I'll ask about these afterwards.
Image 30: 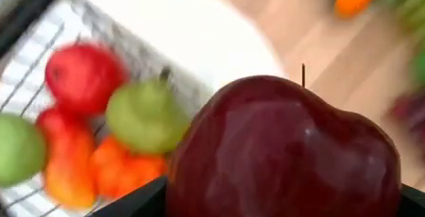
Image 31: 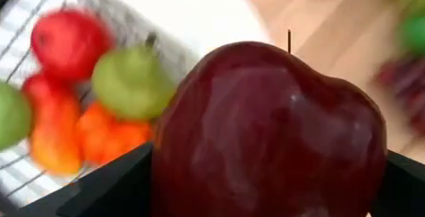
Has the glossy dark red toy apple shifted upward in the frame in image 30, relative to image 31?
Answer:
No.
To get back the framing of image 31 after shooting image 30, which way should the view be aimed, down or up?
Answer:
Down.
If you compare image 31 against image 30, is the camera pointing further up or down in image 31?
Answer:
Down.
